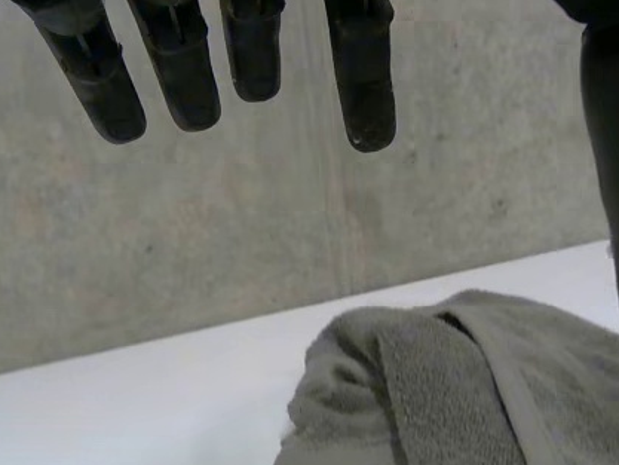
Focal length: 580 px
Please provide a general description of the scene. A crumpled grey towel rests on a plain white surface in the lower right of the view. Behind the surface is a mottled grey expanse resembling concrete. Black robotic fingers extend into the view from the top, and another dark part is visible at the right edge.
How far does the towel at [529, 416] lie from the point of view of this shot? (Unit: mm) 304
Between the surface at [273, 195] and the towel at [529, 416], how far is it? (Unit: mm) 412
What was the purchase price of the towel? The price of the towel cannot be determined from the photo.
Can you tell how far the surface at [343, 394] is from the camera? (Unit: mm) 364
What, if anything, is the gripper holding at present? Nothing; the fingers are empty.
